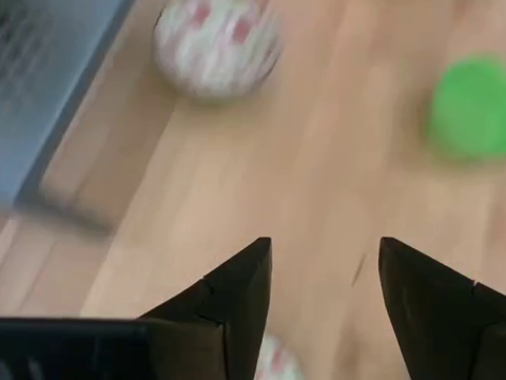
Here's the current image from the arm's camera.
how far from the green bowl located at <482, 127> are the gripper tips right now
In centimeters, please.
Around 41.3 cm.
